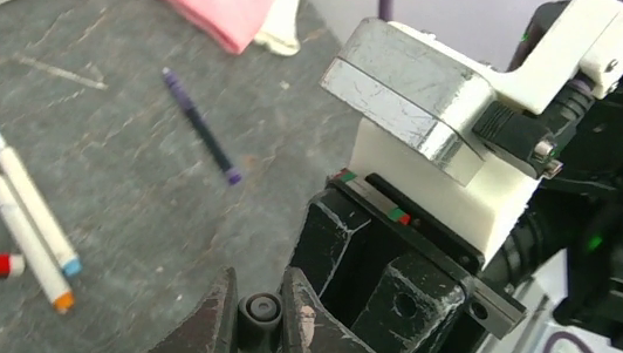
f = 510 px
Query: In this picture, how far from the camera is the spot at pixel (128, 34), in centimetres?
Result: The spot at pixel (128, 34) sits about 44.3 centimetres away.
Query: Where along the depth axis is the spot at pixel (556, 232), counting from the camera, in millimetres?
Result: Close to 226 millimetres.
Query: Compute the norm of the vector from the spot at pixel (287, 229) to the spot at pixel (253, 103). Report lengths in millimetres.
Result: The distance is about 135 millimetres.
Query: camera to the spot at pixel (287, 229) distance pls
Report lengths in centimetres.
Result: 44.2 centimetres or so.
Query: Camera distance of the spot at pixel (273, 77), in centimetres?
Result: 53.9 centimetres or so.
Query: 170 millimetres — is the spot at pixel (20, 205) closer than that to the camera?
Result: no
